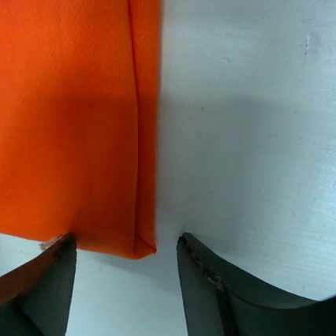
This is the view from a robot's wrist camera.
**The orange t-shirt near <7, 118> is to the right of the end effector, true? Format: JSON**
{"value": false}

**Given the gripper's current pointing direction, how far ahead of the fingertips is the orange t-shirt near <7, 118>? (in cm) Format: JSON**
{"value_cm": 3.9}

